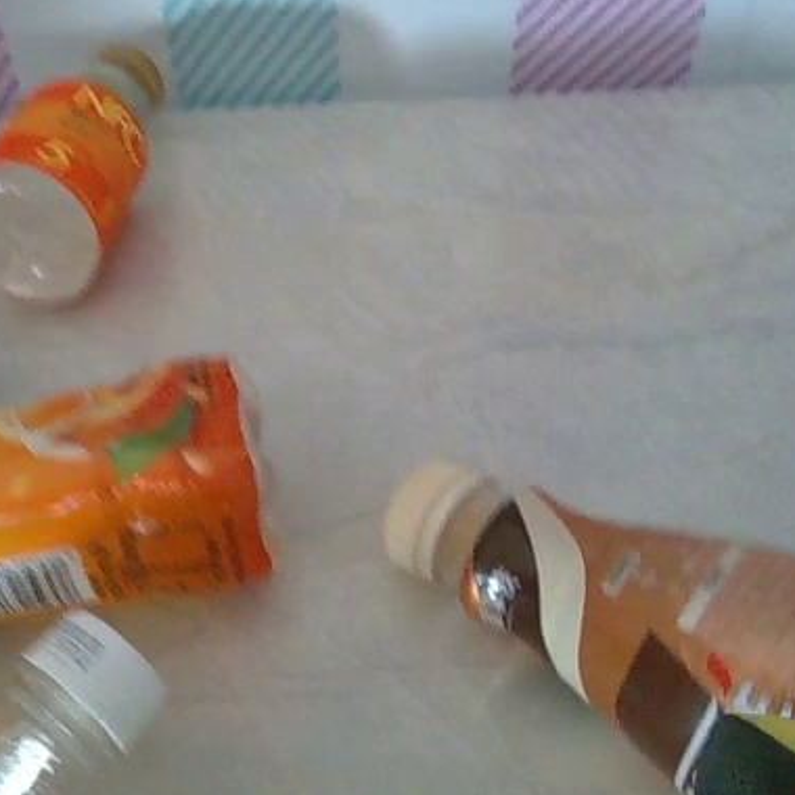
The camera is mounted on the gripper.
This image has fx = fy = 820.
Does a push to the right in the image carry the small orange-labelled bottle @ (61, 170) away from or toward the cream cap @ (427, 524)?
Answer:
toward
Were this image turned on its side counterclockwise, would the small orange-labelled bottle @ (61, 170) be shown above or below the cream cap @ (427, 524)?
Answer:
below
